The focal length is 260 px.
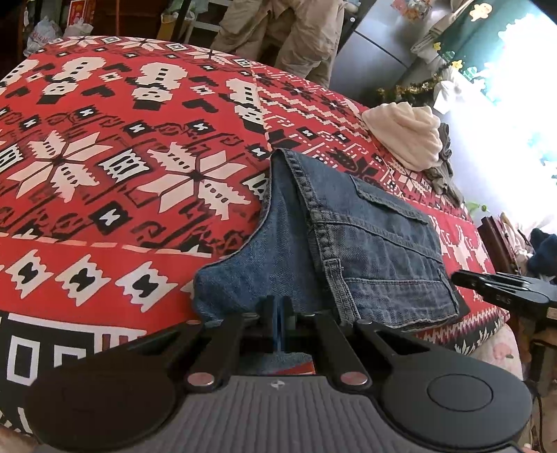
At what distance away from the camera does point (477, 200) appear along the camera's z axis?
101.5 centimetres

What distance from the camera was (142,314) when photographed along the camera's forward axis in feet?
0.452

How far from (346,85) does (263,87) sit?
1.457m

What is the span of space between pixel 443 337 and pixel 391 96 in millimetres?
1598

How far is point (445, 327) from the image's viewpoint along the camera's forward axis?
25.9 cm

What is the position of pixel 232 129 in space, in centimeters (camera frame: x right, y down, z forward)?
(-5.2, -12.6, 26.6)

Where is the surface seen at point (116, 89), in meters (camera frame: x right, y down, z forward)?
(-0.193, -0.183, 0.222)

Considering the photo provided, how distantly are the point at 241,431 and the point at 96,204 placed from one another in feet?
0.597

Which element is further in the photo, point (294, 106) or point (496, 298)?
point (294, 106)

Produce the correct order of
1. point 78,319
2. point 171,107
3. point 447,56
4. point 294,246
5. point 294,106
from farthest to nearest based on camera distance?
point 447,56, point 294,106, point 171,107, point 294,246, point 78,319

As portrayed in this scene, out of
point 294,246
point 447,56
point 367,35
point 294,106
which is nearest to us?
point 294,246

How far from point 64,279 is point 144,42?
43.3cm

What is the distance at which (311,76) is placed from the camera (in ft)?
3.395

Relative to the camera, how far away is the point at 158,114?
0.230 meters

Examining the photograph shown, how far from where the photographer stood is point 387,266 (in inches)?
8.32

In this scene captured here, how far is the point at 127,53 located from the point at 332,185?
14.81 inches

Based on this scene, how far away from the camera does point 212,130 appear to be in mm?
253

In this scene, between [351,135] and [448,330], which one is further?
[351,135]

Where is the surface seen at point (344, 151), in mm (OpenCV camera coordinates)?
(96, -134, 357)

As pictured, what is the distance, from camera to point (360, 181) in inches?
10.96

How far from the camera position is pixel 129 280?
14.3 centimetres

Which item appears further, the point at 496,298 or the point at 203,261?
the point at 496,298

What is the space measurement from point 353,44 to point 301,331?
1728mm
